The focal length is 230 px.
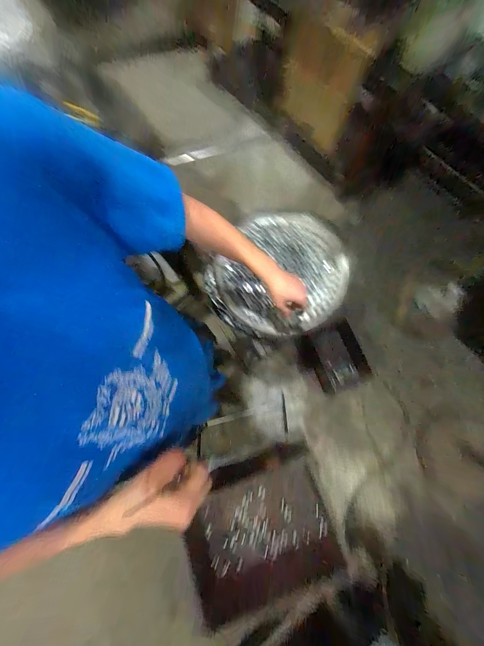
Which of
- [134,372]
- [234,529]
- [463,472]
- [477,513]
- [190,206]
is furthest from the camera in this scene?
[463,472]

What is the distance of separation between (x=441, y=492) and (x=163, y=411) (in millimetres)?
1474

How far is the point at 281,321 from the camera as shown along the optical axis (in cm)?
62.2

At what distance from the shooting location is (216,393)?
125.4cm

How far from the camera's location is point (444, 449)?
1.164 m

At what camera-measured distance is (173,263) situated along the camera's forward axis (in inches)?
41.28

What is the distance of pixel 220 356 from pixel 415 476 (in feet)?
3.849

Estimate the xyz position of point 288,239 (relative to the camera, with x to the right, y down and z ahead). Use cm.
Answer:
(13.9, -24.8, 67.2)

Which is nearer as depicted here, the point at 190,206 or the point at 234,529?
the point at 190,206

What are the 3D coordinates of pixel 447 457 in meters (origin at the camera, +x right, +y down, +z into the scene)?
(1.043, 0.681, 1.146)

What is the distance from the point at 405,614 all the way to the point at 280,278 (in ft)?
4.339

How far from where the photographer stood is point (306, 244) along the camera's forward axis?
0.669 meters

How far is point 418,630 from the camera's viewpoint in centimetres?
78.8

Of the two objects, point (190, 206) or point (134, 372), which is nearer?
point (134, 372)

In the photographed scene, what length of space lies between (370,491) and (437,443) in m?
0.443

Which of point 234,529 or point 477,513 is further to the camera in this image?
point 477,513

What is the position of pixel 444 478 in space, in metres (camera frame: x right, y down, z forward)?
(0.988, 0.758, 1.102)

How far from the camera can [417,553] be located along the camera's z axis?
0.943 metres

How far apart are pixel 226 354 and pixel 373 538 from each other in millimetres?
1096

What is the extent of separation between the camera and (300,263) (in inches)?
25.09

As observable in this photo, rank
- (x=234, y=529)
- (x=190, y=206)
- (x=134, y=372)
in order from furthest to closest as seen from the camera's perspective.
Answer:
(x=234, y=529) → (x=190, y=206) → (x=134, y=372)

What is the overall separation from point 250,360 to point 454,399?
1110 mm

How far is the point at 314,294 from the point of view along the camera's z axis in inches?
24.77
